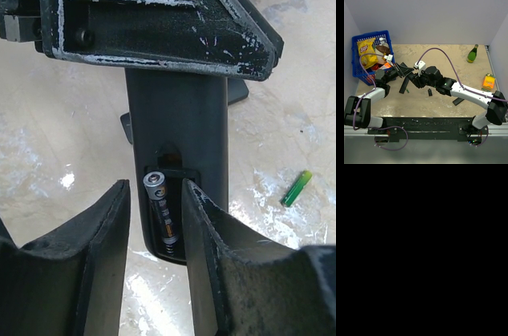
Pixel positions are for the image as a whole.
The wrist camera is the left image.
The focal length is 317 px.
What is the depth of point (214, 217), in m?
0.10
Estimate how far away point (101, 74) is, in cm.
40.6
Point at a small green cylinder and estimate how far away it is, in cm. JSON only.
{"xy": [296, 188], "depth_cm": 32.7}
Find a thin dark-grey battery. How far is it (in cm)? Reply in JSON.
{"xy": [159, 211], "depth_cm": 15.1}
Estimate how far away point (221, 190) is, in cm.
15.0
